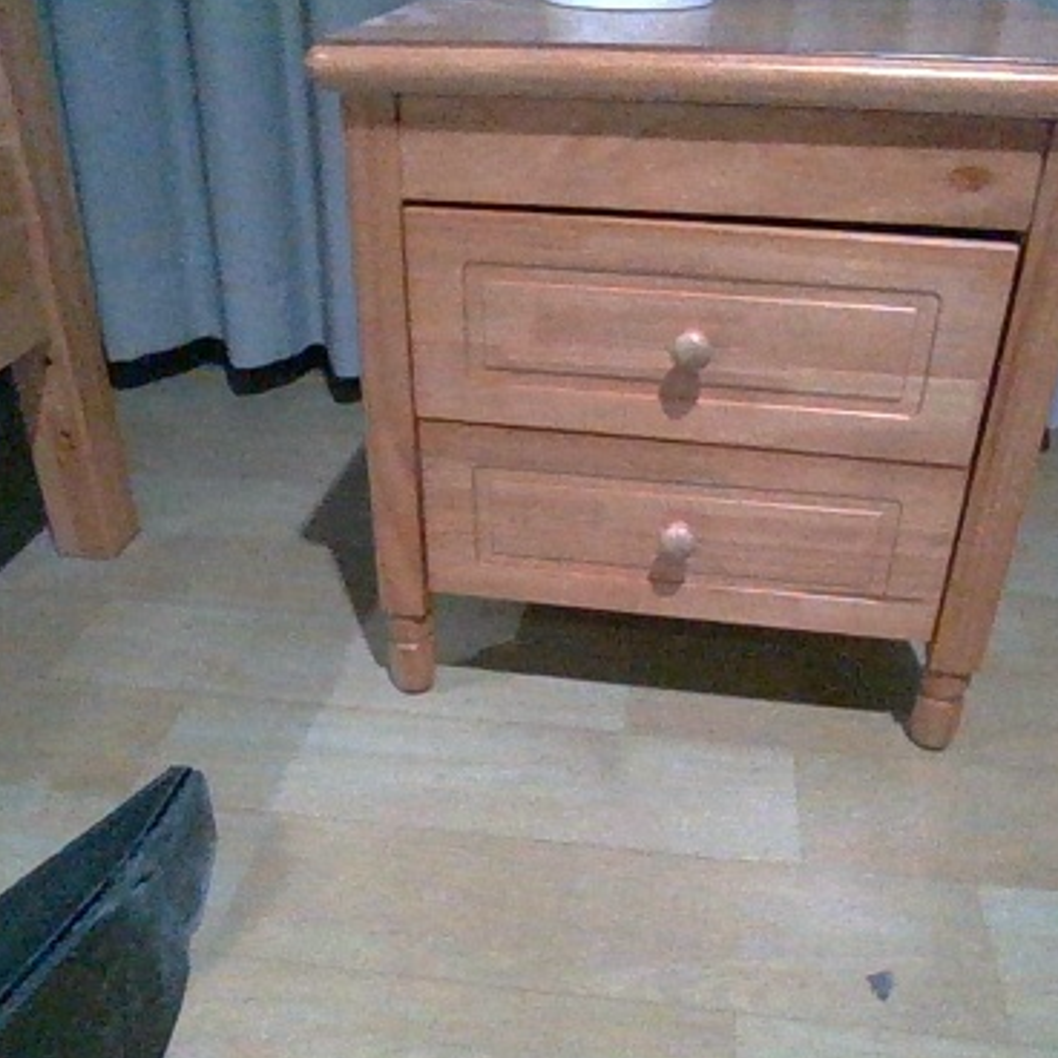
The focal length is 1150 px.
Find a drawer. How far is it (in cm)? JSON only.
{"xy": [829, 343], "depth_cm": 69.6}
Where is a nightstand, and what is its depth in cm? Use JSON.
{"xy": [720, 280], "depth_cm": 68.8}
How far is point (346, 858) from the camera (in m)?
0.778
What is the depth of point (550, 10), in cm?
75.6
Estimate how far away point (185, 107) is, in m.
1.191
